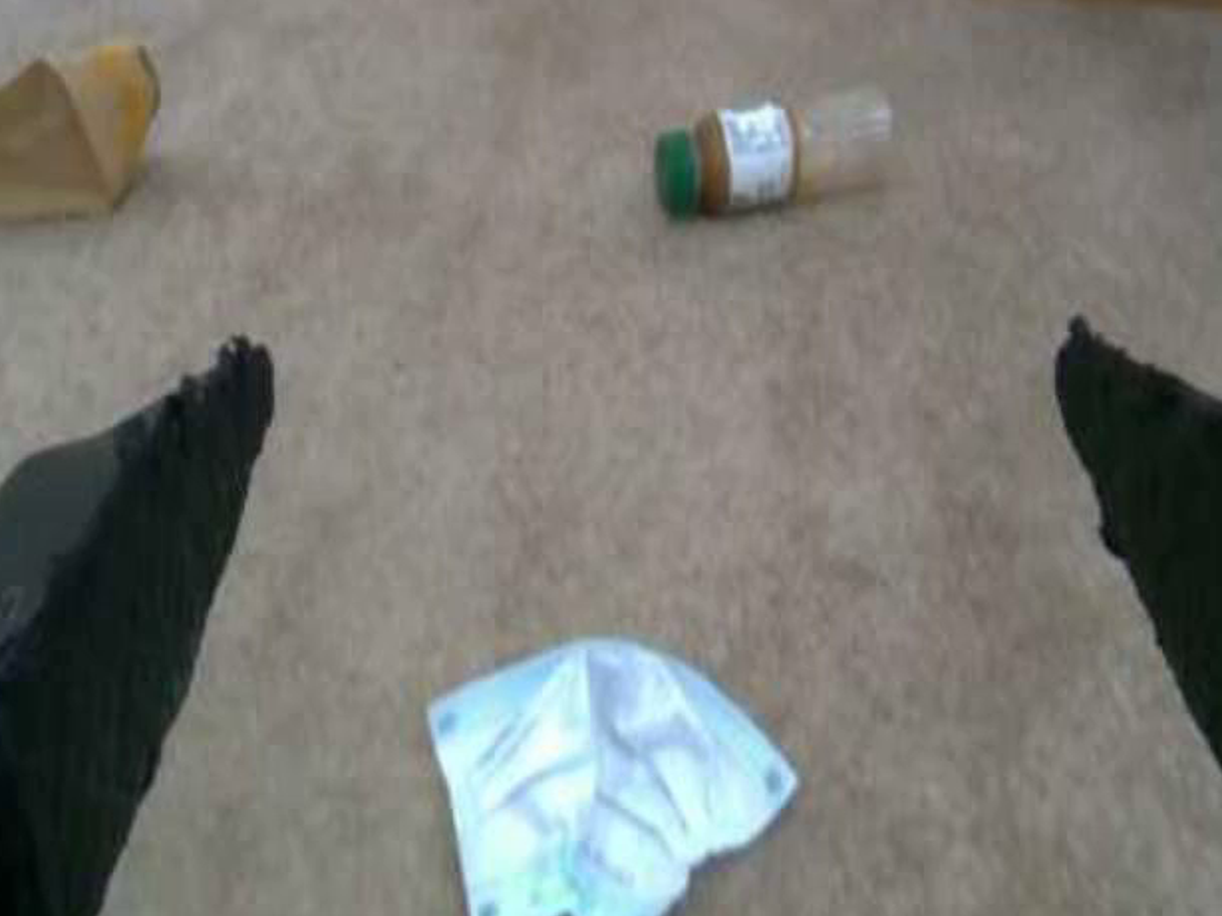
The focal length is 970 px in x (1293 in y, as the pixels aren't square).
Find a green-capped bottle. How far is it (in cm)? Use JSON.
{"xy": [769, 153], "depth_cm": 64.2}
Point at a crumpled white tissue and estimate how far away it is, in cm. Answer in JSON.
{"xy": [605, 787], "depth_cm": 36.5}
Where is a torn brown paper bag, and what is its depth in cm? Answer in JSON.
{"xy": [14, 134], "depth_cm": 63.0}
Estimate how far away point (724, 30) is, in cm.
88.5
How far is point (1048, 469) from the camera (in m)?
0.51
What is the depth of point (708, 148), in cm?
64.3
